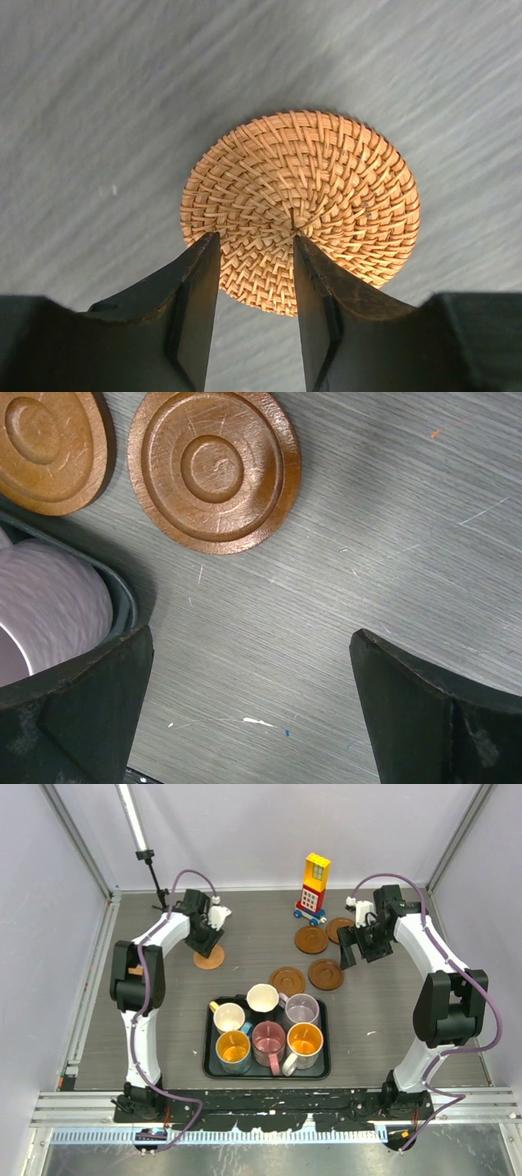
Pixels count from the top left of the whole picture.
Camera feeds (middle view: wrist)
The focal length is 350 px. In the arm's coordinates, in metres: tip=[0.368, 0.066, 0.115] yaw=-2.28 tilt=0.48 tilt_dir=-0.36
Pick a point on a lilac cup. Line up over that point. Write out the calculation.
Lilac cup: at (14, 620)
Spot straight below the gripper: (279, 557)
Error right in the image: about -0.150 m
Error up in the image: about -0.023 m
Image right, in the arm's axes = (cos(yaw), sin(yaw)) = (cos(-2.28), sin(-2.28)) = (-0.651, -0.759)
Image up, in the arm's axes = (-sin(yaw), cos(yaw)) = (0.759, -0.651)
Move = error right * image right + error up * image up = -0.150 * (-0.651, -0.759) + (-0.023) * (0.759, -0.651) = (0.080, 0.129) m
Target = tip + move = (0.368, 0.066) + (0.080, 0.129) = (0.448, 0.195) m
Distance to move = sqrt(0.080^2 + 0.129^2) = 0.152 m
Lined up already (within 0.02 m)? 0.152 >= 0.02, so no
